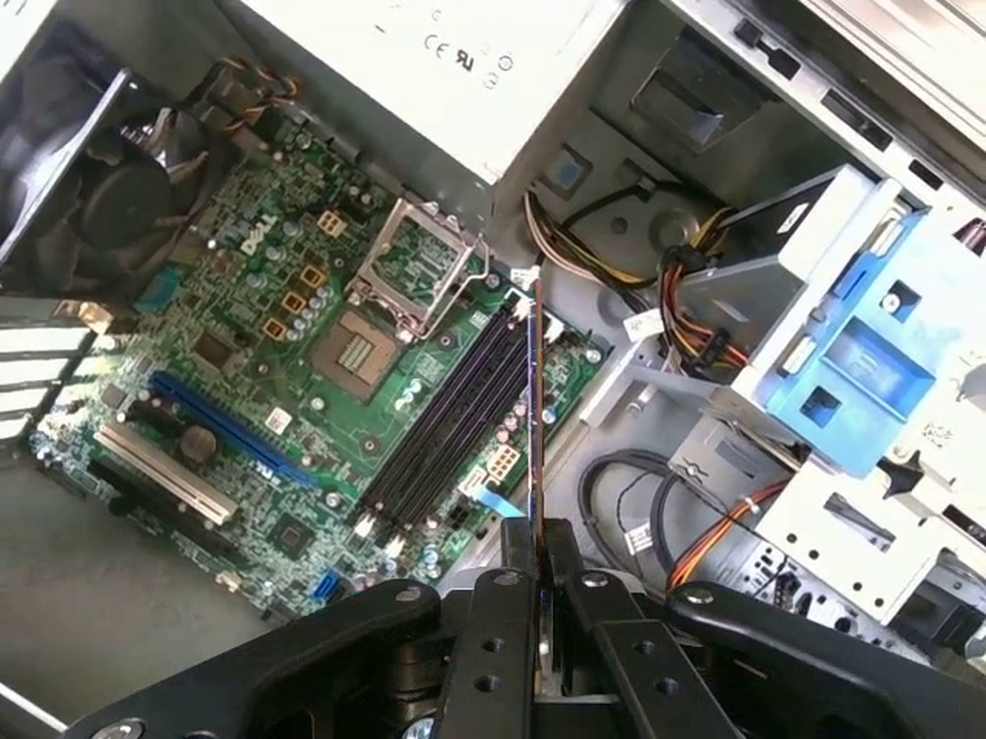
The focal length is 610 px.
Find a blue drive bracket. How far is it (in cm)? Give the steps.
Position in the image: (863, 331)
Opposite edges: (806, 442), (955, 240)
Span in the image = sqrt((955 - 806)^2 + (442 - 240)^2) = 251 px
Real span ≈ 8.2 cm
Depth = focal length * real span / span in the image = 610 * 8.2 / 251 = 19.9 cm
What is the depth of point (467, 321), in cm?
34.8
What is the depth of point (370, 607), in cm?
10.3
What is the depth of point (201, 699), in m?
0.077
